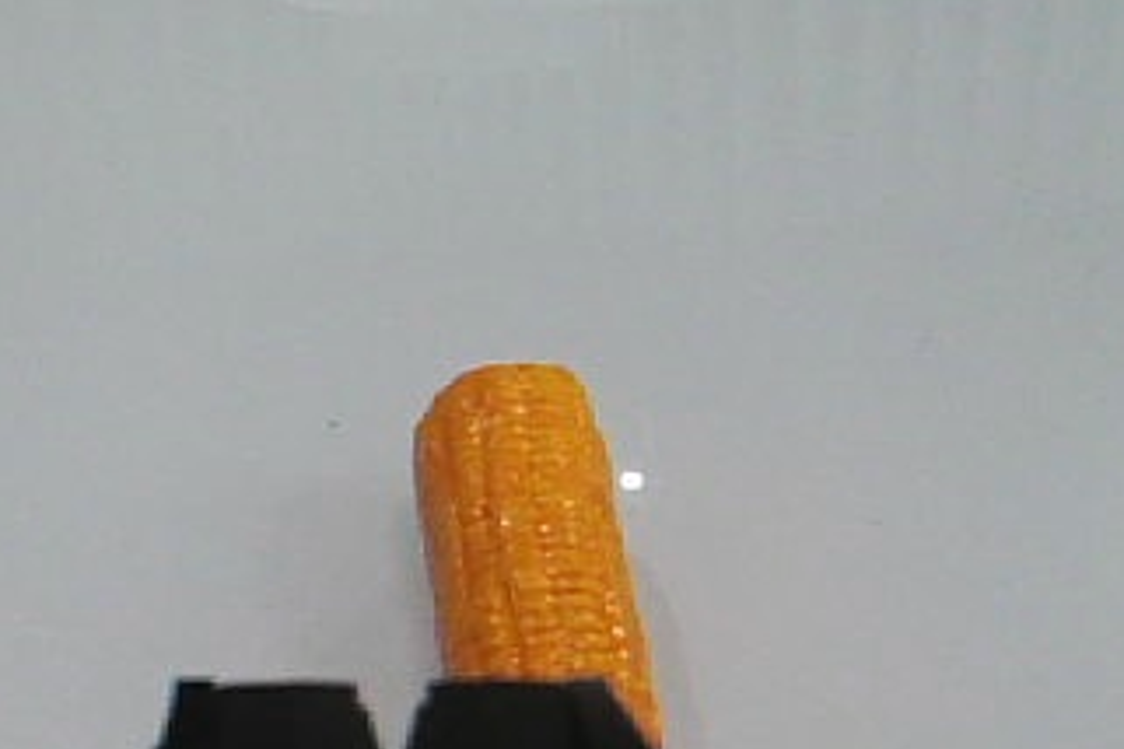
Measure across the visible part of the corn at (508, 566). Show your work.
True size: about 3.9 cm
Edge pixels: (433, 580), (625, 545)
Size in the image = sqrt((625 - 433)^2 + (580 - 545)^2) = 195 px
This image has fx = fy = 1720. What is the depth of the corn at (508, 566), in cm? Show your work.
Depth = focal length * true size / size in the image = 1720 * 3.9 / 195 = 34.4 cm
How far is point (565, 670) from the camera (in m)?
0.313
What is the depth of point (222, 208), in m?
0.584
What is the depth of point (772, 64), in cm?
64.2
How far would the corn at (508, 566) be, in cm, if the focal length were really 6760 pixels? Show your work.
Depth = focal length * true size / size in the image = 6760 * 3.9 / 195 = 135.2 cm
